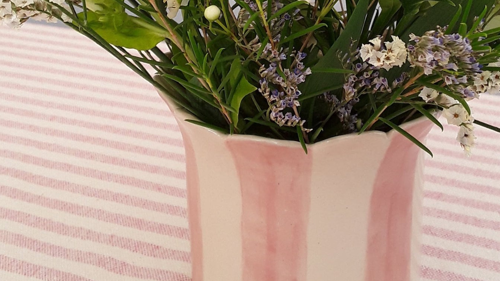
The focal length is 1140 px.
How distant is the spot at pixel (57, 228) from the purple statice sprig at (283, 85) in cm?

25.9

i need the depth for the purple statice sprig at (283, 85)
Answer in cm.

45.2

Distance from the spot at pixel (331, 270) to the pink and white striped vase at (304, 250) in cm?

1.6

Seen from the camera, which is farther off, the spot at pixel (57, 228) or the spot at pixel (279, 203)?

spot at pixel (57, 228)

distance from camera to the pink and white striped vase at (304, 250) in cm?

50.9

Does the spot at pixel (431, 252) lie beyond 130 cm of the camera?

no

At what distance from the camera does the spot at pixel (331, 270) appear in cm?

51.3

